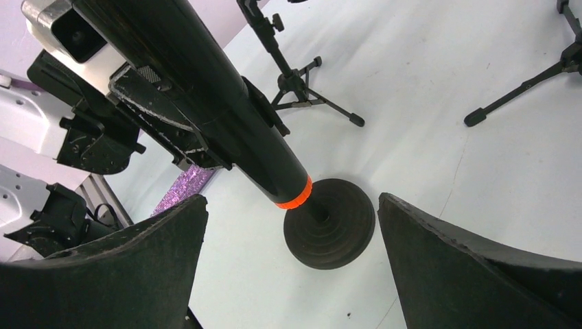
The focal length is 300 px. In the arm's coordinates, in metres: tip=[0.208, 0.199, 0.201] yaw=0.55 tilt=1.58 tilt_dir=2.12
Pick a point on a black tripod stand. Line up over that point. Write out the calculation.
Black tripod stand: pixel (568, 64)
Spot straight below the gripper: (385, 297)
Offset right in the picture ≈ 0.230 m
Offset up in the picture ≈ 0.184 m
Picture right, in the arm's axes = (cos(yaw), sin(yaw)) = (cos(0.55), sin(0.55)) = (0.853, 0.523)
Picture up, in the arm's axes = (-sin(yaw), cos(yaw)) = (-0.523, 0.853)
Move = offset right × picture right + offset up × picture up = 0.230 × (0.853, 0.523) + 0.184 × (-0.523, 0.853) = (0.100, 0.277) m
Target = tip + move = (0.208, 0.199) + (0.100, 0.277) = (0.308, 0.476) m
Distance to move = √(0.100² + 0.277²) = 0.294 m
Lined up before moving (within 0.02 m)? 0.294 ≥ 0.02, so no
